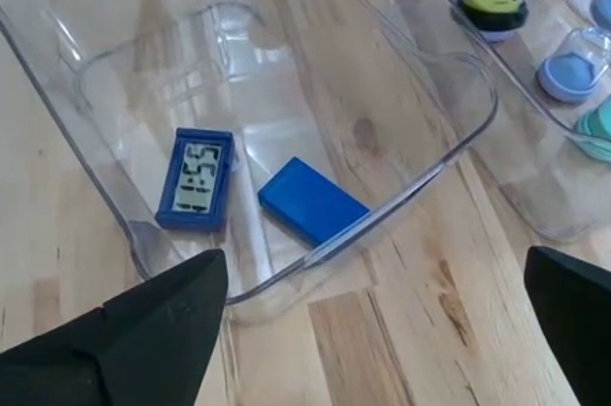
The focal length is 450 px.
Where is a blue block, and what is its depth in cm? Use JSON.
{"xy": [310, 199], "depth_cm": 25.9}
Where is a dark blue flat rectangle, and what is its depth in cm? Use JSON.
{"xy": [195, 178], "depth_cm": 26.2}
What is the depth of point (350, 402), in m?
0.231
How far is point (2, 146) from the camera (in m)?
0.280
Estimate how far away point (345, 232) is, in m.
0.247
